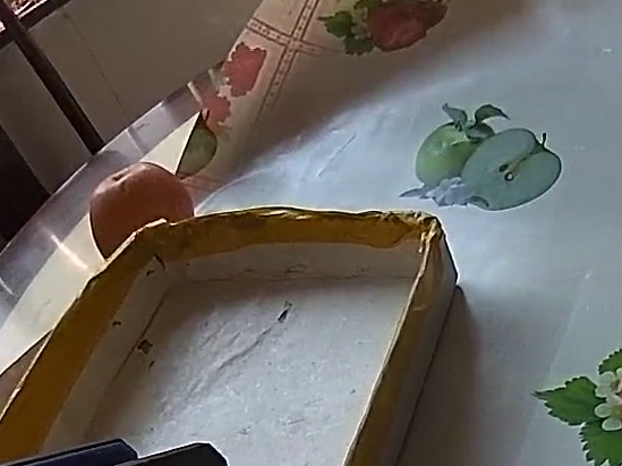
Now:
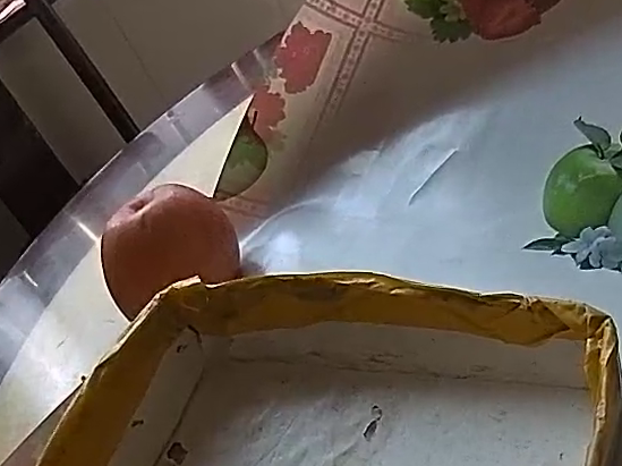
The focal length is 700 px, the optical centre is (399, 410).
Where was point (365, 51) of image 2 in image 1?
[292, 64]
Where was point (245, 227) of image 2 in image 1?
[199, 197]
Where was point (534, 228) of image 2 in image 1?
[408, 182]
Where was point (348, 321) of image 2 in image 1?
[269, 243]
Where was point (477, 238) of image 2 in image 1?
[369, 192]
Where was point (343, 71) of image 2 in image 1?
[276, 79]
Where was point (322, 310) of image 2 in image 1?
[252, 236]
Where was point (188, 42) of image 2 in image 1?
[150, 63]
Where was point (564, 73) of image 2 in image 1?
[440, 72]
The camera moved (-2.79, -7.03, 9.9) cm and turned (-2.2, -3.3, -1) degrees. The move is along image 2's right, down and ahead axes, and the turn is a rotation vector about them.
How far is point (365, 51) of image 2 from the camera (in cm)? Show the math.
In image 1: (292, 64)
Lens distortion: too large to triangulate
Depth ≈ 36.3 cm
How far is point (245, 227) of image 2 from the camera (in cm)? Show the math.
In image 1: (199, 197)
Lens distortion: too large to triangulate
Depth ≈ 37.0 cm
